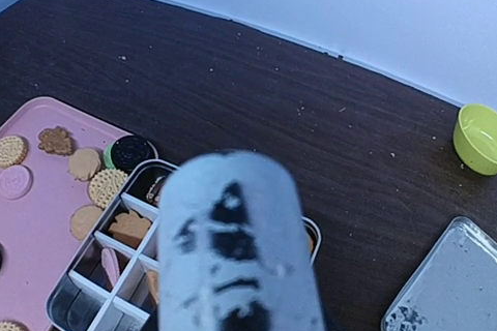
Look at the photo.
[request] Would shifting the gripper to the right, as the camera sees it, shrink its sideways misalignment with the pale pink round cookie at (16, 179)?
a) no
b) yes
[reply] a) no
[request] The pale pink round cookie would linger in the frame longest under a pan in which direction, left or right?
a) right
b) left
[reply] b) left
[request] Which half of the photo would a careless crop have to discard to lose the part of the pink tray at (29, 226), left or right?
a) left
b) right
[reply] a) left
